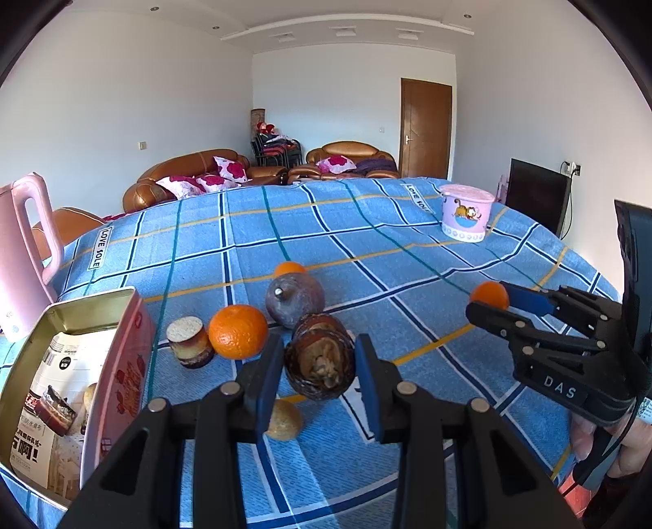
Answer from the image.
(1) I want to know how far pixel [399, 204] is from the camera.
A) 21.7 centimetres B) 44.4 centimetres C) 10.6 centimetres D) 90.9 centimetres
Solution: B) 44.4 centimetres
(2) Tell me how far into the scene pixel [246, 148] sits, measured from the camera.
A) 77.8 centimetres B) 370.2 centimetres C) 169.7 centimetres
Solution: B) 370.2 centimetres
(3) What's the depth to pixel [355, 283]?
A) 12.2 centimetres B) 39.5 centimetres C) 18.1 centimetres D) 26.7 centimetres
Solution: D) 26.7 centimetres
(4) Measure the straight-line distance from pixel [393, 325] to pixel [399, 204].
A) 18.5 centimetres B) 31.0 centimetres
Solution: B) 31.0 centimetres
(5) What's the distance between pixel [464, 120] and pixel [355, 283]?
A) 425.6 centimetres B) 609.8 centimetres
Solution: A) 425.6 centimetres
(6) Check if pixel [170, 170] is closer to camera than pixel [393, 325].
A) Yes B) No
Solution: B) No
